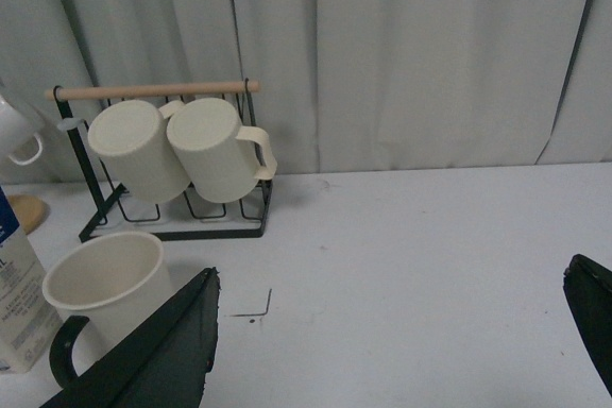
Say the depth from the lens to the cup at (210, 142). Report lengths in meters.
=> 0.426 m
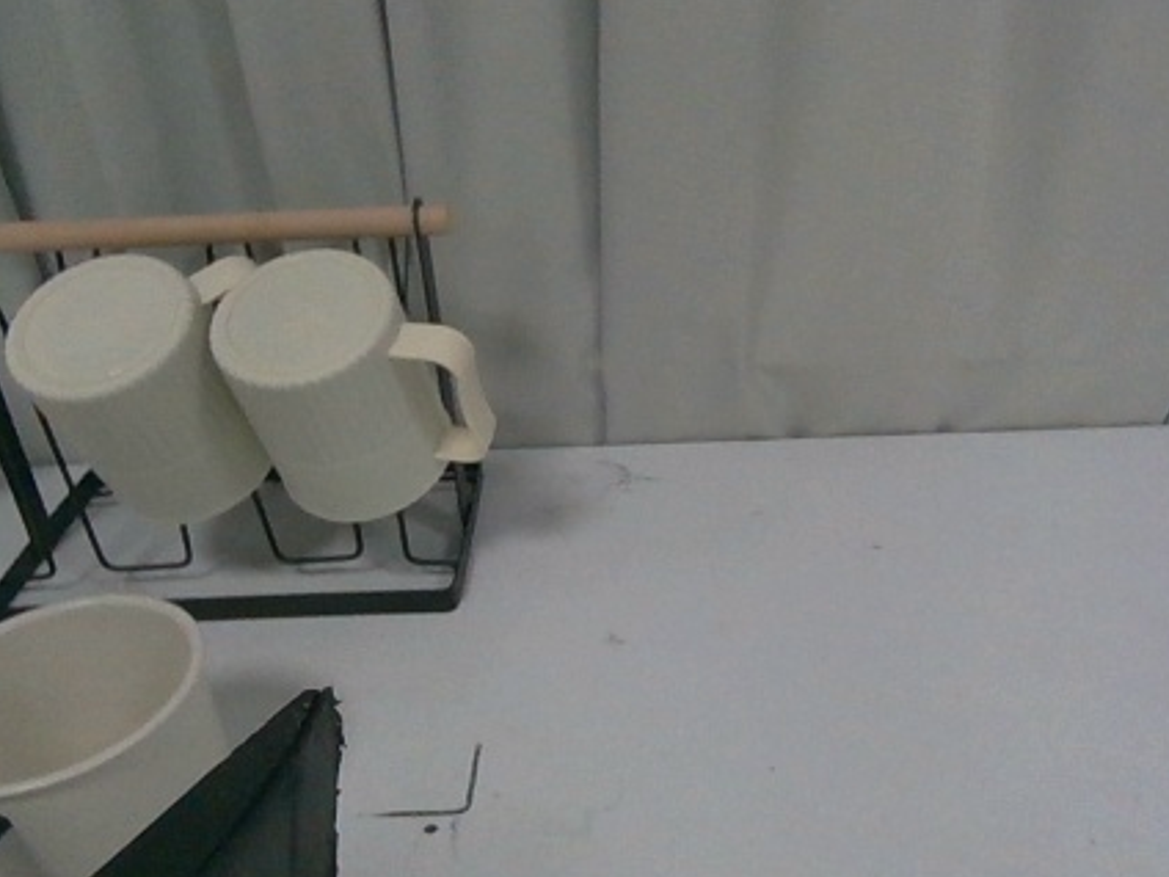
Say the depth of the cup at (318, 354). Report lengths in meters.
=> 0.429 m
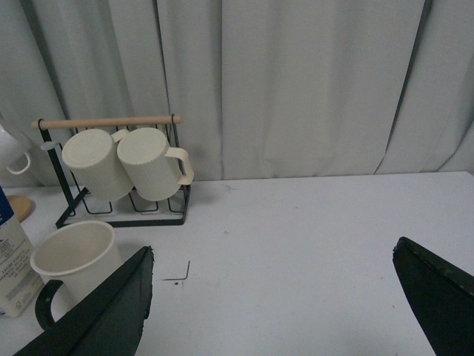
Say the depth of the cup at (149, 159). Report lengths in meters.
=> 0.424 m
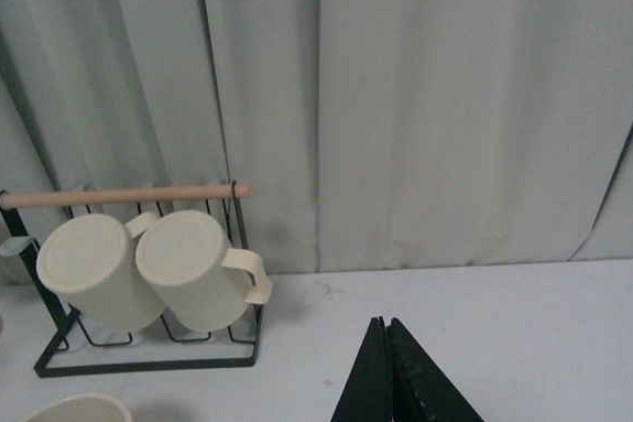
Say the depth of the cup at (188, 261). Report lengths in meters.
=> 0.358 m
